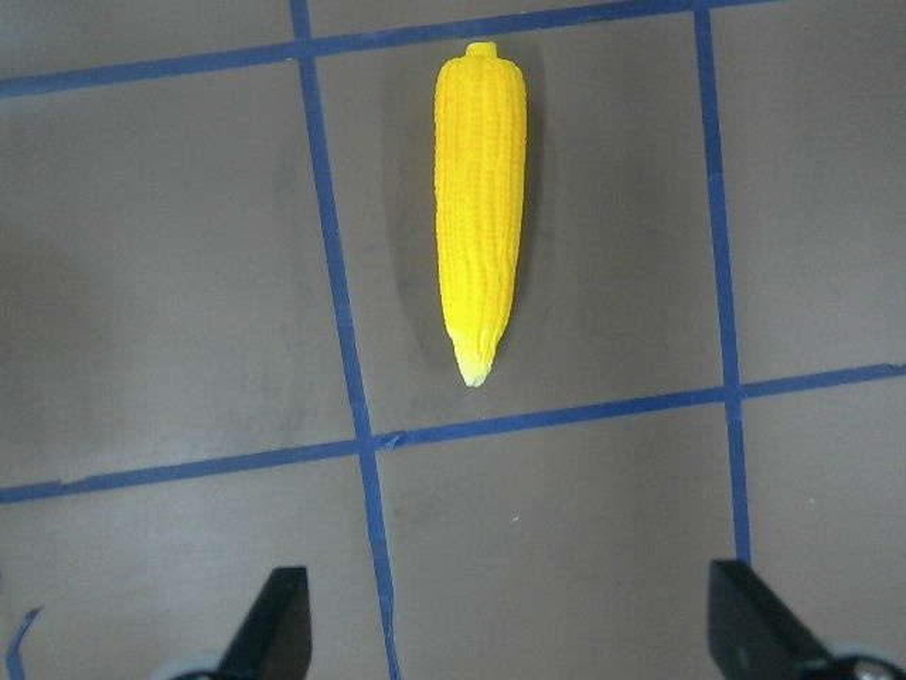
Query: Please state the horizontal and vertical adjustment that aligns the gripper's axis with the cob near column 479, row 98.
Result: left by 0 mm, then up by 164 mm
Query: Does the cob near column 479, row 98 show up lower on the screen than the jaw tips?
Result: no
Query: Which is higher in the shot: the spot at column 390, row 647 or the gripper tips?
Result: the gripper tips
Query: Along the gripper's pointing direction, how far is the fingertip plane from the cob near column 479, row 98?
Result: approximately 210 mm
